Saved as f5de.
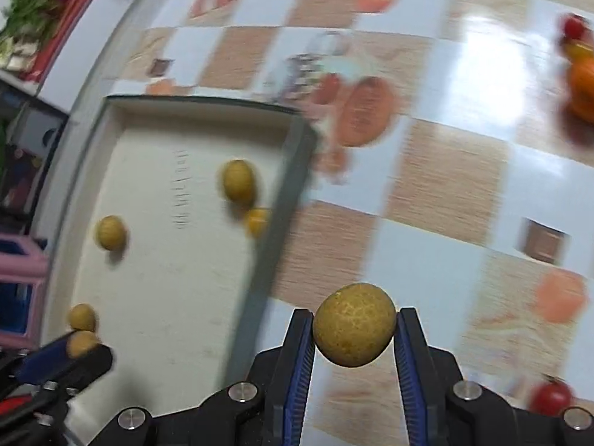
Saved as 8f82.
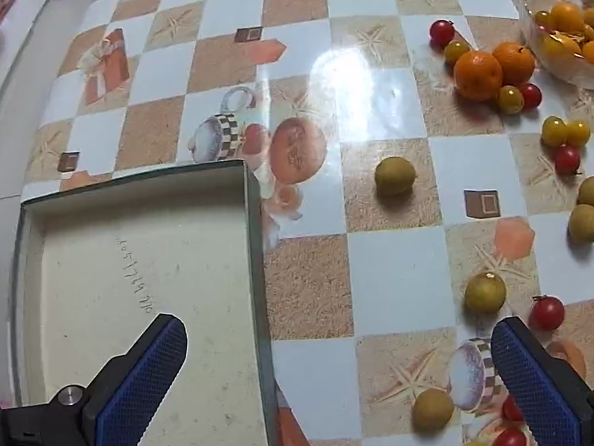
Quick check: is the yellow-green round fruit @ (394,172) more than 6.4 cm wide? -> No.
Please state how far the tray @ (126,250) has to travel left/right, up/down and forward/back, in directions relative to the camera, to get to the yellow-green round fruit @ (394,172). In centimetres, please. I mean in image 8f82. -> 18.9 cm right, then 5.3 cm up, then 1.1 cm back.
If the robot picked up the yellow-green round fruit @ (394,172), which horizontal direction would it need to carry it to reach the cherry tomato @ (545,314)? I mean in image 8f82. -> Right.
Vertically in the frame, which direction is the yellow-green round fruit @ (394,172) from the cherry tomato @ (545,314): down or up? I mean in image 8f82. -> Up.
